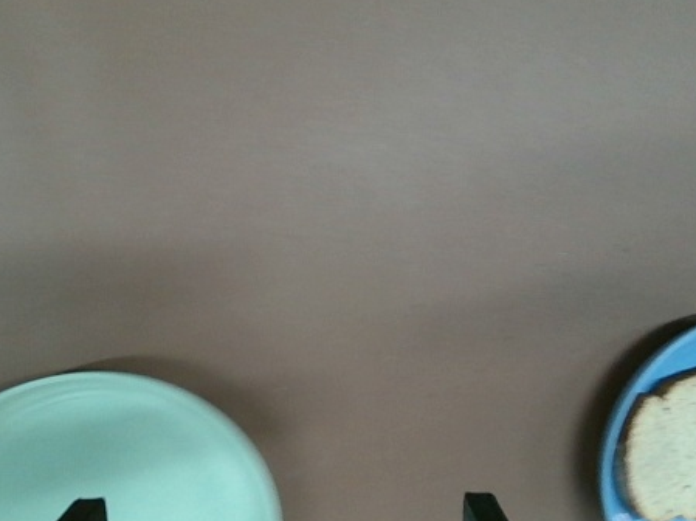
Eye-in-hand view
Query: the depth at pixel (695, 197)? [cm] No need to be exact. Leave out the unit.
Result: 40
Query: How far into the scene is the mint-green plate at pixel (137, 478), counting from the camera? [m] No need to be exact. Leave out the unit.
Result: 0.33
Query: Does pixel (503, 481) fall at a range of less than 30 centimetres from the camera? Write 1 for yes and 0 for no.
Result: 0
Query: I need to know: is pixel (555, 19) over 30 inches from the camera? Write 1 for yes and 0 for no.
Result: 0
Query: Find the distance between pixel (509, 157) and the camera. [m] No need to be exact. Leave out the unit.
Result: 0.37
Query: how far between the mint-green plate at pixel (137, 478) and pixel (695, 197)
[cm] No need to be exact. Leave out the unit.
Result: 39
